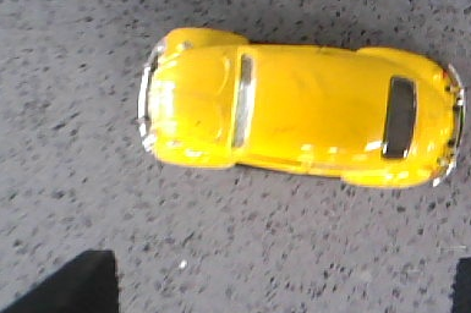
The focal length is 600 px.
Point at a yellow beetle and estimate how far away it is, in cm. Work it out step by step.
Location: (368, 116)
Edge pixels: (294, 173), (308, 45)
Size in pixels = √((308 - 294)² + (173 - 45)²) = 129 px
True size ≈ 4.1 cm
Depth = focal length × true size / size in pixels = 600 × 4.1 / 129 = 19.1 cm
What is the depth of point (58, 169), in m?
0.230
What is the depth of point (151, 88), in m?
0.202
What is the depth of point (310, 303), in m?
0.224
